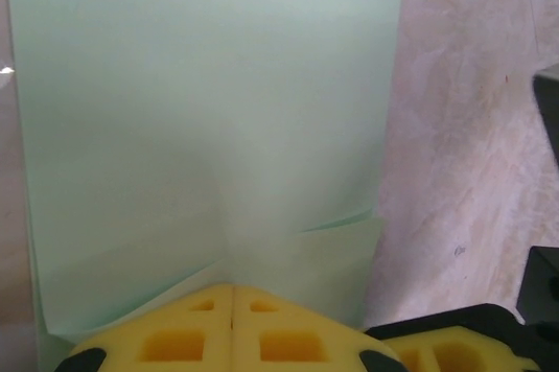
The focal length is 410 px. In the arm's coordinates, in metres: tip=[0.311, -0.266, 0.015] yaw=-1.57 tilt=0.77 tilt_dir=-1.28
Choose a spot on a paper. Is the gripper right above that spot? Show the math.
Paper: pixel (206, 91)
Spot straight below the gripper: (227, 302)
Offset right in the image ≈ -0.006 m
Offset up in the image ≈ 0.049 m
Image right, in the arm's axes = (cos(yaw), sin(yaw)) = (cos(-1.57), sin(-1.57)) = (0.001, -1.000)
Image up, in the arm's axes = (-sin(yaw), cos(yaw)) = (1.000, 0.001)
Move = offset right × image right + offset up × image up = -0.006 × (0.001, -1.000) + 0.049 × (1.000, 0.001) = (0.049, 0.006) m
Goal = tip + move = (0.311, -0.266) + (0.049, 0.006) = (0.360, -0.260) m
Length of the move = √(0.049² + 0.006²) = 0.049 m
Lined up (within 0.02 m)? 0.049 ≥ 0.02, so no
